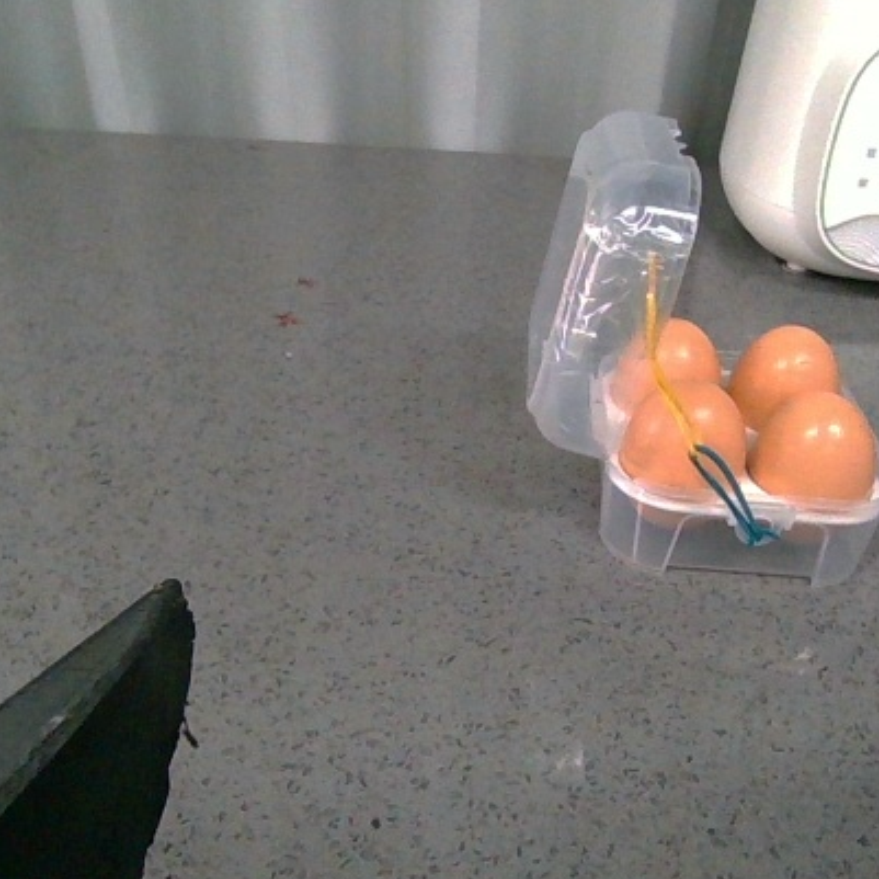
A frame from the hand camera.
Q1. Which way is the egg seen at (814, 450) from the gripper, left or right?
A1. Should be right.

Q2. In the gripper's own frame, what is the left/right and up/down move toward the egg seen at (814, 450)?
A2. It's 10.4 centimeters right and 8.0 centimeters down in the gripper's frame.

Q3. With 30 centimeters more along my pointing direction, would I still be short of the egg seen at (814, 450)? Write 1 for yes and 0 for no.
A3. 0

